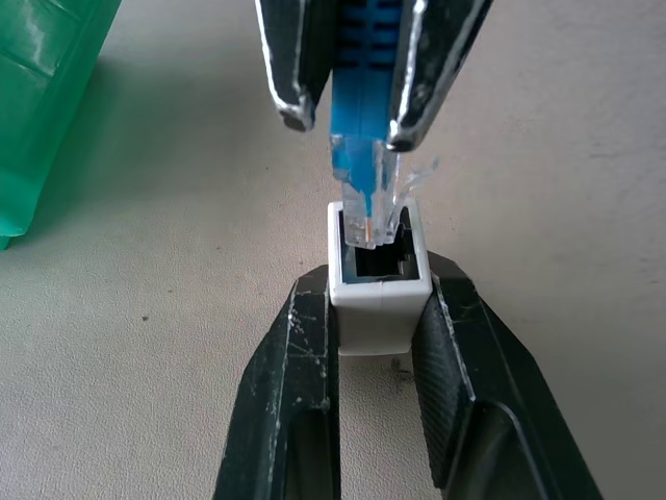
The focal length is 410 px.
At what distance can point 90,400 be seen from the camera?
0.089 metres

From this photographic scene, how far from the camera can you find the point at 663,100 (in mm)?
128

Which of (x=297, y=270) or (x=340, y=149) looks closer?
(x=340, y=149)

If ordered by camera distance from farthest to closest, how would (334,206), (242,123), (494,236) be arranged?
1. (242,123)
2. (494,236)
3. (334,206)

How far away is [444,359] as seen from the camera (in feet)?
0.209

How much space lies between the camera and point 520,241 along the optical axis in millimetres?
105

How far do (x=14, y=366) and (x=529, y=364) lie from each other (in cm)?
10.9

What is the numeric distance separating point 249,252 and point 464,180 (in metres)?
0.063

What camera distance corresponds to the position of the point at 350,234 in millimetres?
71

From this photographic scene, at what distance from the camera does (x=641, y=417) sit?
3.14 inches

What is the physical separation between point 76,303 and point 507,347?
9.9 centimetres

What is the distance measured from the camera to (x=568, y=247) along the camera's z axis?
104mm

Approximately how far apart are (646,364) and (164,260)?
0.115 meters

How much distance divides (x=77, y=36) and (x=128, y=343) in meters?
0.088

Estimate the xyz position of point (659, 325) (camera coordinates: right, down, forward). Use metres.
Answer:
(0.074, 0.017, 0.091)

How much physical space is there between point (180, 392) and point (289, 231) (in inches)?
1.86

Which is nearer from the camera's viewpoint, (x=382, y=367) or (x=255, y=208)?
(x=382, y=367)

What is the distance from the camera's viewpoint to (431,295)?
7.4 centimetres

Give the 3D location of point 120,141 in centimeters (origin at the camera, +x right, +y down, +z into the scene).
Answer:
(-6.9, -3.5, 13.2)

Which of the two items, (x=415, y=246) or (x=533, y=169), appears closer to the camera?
(x=415, y=246)

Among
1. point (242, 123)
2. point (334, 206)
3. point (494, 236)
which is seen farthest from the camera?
point (242, 123)

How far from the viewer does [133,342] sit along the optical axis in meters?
0.096

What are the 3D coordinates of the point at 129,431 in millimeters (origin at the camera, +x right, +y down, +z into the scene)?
(-43, 38, 85)
